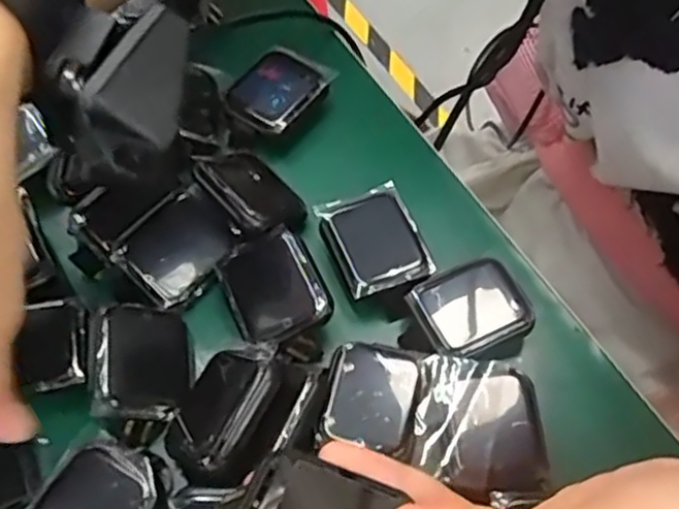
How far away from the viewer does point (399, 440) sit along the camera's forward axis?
9.46 inches

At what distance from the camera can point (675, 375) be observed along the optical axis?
1.209 ft

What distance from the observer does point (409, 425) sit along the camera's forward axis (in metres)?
0.243

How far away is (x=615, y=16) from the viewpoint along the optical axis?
0.244 meters

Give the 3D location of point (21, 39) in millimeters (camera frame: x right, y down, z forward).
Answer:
(-88, -59, 209)

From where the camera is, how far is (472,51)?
143.3cm

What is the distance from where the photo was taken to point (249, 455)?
9.12 inches

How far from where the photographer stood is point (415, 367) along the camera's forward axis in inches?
10.02

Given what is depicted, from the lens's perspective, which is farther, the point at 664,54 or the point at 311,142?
the point at 311,142

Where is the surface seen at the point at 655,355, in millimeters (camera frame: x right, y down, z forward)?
(171, 55, 373)

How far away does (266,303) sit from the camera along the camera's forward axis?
1.075 ft

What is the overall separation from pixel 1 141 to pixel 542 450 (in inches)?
7.66

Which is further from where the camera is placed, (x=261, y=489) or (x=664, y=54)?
(x=664, y=54)

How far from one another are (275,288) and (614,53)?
17.4 centimetres

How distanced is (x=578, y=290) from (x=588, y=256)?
2.0cm

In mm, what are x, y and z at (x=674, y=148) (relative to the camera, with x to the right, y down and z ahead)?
(119, -37, 249)

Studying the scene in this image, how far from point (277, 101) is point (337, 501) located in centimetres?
19.9

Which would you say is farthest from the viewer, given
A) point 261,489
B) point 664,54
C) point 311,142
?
point 311,142

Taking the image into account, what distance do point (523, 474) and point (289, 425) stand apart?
8.2cm

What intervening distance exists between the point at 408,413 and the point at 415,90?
1.186m

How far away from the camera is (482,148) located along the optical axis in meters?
0.485

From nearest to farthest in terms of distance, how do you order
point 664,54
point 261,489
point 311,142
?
point 261,489
point 664,54
point 311,142
